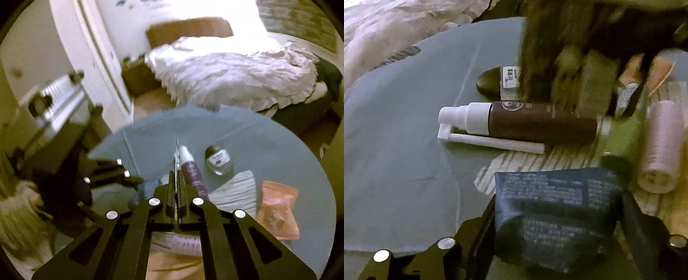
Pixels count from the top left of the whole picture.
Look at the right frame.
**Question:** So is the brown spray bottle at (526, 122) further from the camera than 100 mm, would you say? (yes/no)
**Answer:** Yes

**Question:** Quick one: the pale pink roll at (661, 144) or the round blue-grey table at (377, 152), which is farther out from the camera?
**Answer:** The round blue-grey table

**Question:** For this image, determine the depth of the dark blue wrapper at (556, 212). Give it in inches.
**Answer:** 3.4 in

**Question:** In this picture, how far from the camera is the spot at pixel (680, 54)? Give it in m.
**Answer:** 0.245 m

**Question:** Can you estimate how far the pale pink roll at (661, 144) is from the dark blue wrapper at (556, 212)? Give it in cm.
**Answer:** 8.9 cm

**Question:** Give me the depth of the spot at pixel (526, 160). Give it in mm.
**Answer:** 148 mm

